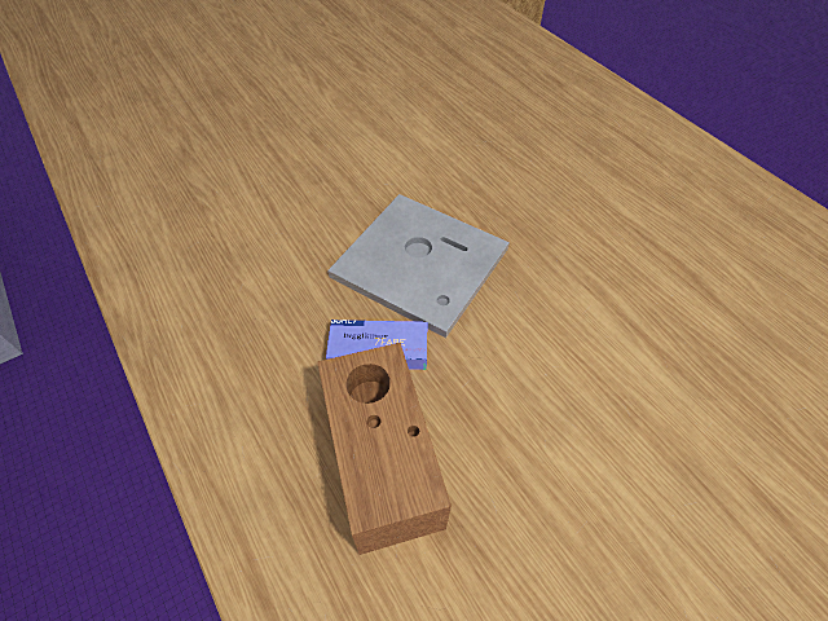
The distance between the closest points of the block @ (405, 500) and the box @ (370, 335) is 1.3 centimetres.
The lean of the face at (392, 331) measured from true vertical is 90 deg.
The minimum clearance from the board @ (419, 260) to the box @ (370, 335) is 0.5 centimetres.
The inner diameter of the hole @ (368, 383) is 4.0 centimetres.
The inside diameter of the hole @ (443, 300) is 1.5 centimetres.
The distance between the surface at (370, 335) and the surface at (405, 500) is 20.1 centimetres.
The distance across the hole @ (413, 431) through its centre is 1.0 centimetres.
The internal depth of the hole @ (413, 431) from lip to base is 1.3 centimetres.
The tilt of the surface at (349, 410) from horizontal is 0 deg.
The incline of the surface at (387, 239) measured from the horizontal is 0 deg.
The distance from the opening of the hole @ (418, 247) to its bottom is 1.1 centimetres.
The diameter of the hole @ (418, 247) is 3.4 centimetres.
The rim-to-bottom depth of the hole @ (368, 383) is 3.5 centimetres.
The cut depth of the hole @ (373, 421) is 1.0 centimetres.
